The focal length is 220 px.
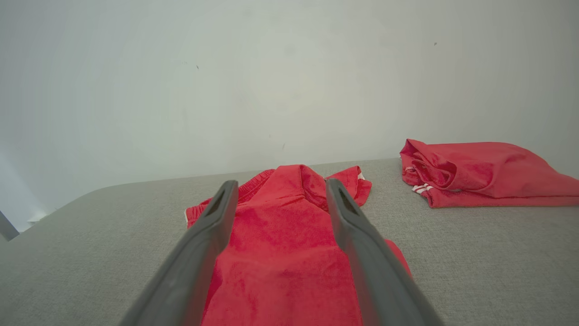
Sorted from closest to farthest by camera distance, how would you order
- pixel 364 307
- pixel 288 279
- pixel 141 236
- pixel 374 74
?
pixel 364 307, pixel 288 279, pixel 141 236, pixel 374 74

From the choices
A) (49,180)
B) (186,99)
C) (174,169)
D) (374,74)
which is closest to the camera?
(374,74)

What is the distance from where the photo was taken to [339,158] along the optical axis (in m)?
0.616

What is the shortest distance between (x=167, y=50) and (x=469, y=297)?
72.4 cm

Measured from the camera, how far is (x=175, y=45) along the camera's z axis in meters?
0.559

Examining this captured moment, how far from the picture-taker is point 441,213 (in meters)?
0.271

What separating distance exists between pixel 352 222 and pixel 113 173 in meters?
0.918

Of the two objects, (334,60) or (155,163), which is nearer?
(334,60)

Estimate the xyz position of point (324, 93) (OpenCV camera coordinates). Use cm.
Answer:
(8.9, -16.8, 55.4)

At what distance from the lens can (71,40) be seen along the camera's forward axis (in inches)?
23.41

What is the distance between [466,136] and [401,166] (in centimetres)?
28.0

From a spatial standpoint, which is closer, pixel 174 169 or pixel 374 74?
pixel 374 74

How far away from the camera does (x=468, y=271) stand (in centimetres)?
20.2

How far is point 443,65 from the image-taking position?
0.491m

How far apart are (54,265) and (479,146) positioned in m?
0.677

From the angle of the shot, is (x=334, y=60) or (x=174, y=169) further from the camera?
(x=174, y=169)

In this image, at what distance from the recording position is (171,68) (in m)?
0.583

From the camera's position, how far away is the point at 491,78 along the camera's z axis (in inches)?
19.12

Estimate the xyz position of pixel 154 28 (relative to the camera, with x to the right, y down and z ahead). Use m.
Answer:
(-0.338, -0.335, 0.550)

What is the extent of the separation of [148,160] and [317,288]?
0.713 m

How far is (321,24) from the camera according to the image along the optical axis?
0.495m

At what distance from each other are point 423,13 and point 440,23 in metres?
0.042

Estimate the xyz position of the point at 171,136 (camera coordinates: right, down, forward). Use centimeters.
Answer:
(-34.9, -7.7, 66.5)
